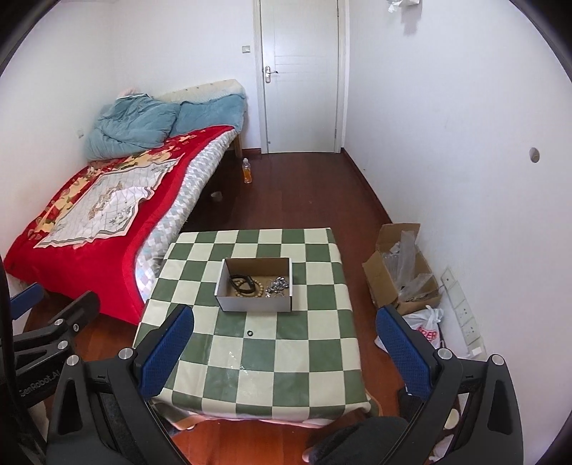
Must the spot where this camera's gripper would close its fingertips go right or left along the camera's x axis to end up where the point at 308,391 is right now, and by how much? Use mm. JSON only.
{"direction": "right", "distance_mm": 50}

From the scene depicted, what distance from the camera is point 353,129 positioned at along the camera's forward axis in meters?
1.978

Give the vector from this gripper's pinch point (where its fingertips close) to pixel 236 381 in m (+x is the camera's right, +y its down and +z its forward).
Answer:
(-0.107, 0.267, 0.279)

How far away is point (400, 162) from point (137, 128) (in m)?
2.226

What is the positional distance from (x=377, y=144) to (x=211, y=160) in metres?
1.245

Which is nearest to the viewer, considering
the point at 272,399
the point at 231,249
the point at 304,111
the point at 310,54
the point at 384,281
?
the point at 272,399

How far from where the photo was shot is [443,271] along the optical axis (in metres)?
0.817

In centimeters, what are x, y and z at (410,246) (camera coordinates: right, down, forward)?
(64.7, 1.8, 100.1)

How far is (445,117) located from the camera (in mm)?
671

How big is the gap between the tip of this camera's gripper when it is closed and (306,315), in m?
0.430

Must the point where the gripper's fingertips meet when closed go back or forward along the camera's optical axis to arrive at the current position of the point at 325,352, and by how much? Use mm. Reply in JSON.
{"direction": "forward", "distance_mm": 327}

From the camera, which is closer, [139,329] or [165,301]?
[139,329]

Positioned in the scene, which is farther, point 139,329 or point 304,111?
point 304,111

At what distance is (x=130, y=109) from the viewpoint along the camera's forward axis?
1.550 m

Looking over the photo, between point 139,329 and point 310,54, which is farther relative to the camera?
point 310,54

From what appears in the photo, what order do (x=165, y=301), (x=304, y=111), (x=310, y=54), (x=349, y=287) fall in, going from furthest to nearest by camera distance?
(x=304, y=111) > (x=310, y=54) > (x=349, y=287) > (x=165, y=301)

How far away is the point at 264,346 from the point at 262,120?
238.1 centimetres

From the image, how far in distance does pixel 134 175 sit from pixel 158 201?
1.882 feet

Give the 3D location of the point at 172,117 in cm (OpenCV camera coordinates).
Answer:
(-111.5, -125.9, 173.3)

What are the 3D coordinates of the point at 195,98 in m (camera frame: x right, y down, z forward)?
(-0.949, -1.553, 1.847)

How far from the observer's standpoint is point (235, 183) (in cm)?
196.8

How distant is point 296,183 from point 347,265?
3.246 ft

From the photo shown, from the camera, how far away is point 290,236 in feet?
2.438

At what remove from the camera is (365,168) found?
5.993ft

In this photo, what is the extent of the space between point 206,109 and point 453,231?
7.579 feet

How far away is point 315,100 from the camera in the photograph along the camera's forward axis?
2049 millimetres

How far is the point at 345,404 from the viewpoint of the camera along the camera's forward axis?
1.185 ft
